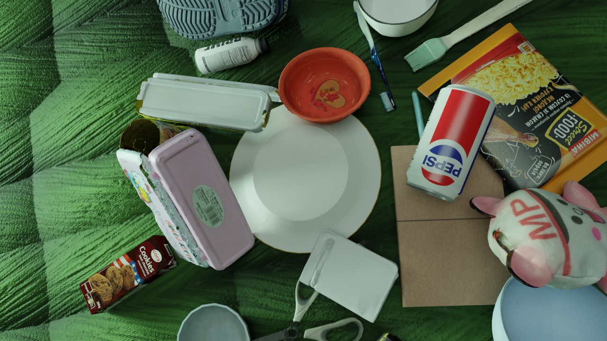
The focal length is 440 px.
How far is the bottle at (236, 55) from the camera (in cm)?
68.6
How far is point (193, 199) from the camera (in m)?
0.55
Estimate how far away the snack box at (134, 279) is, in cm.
65.8
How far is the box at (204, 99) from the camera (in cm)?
65.6
